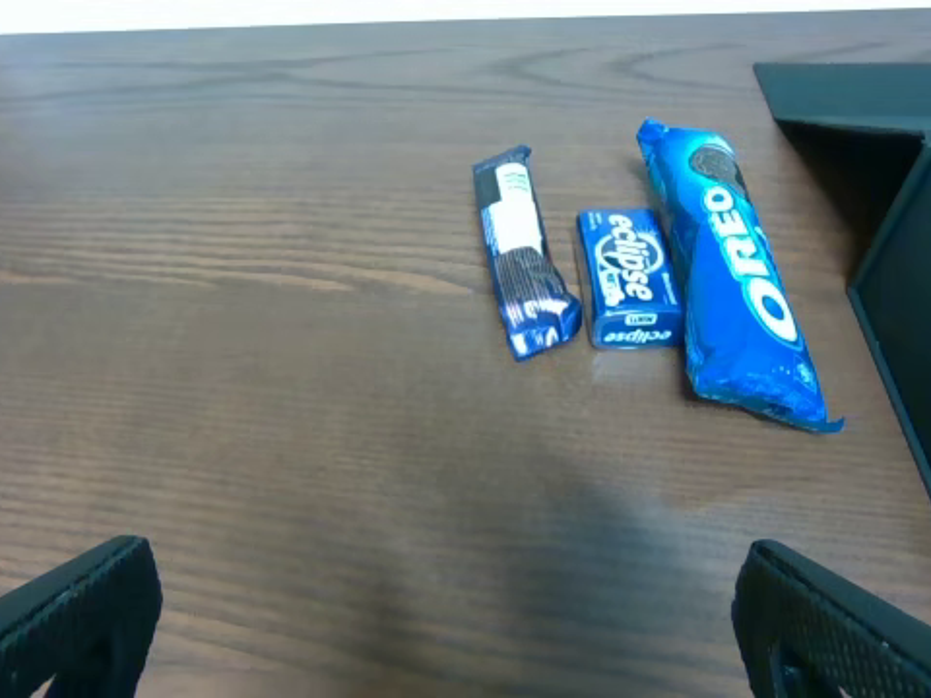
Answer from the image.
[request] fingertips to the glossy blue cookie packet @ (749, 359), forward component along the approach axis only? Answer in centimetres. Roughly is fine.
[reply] About 14 centimetres, forward only.
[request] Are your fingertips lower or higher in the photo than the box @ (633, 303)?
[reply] In the photo, the fingertips appear lower than the box @ (633, 303).
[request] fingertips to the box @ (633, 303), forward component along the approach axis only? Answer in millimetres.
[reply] About 182 millimetres, forward only.
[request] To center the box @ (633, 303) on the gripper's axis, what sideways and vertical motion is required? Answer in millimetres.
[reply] Aligning the claw with the box @ (633, 303) in the end effector's frame takes 83 millimetres right and 29 millimetres down.
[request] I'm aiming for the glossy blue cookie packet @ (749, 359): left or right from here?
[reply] I'm going with right.
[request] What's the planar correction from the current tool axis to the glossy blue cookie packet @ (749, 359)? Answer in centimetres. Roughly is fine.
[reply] To center the glossy blue cookie packet @ (749, 359) on the tool axis, the gripper moves 11 centimetres right and 3 centimetres down.
